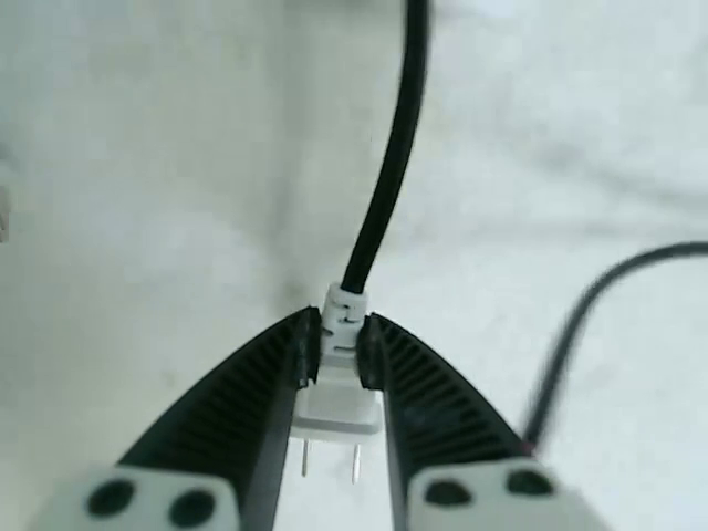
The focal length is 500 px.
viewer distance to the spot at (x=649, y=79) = 12.6 cm
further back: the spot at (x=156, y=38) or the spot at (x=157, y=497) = the spot at (x=156, y=38)
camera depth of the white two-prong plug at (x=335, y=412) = 13.3 cm
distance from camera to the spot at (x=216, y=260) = 14.4 cm
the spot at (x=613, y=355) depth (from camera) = 15.5 cm
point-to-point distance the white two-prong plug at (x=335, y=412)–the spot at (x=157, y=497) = 6.5 cm
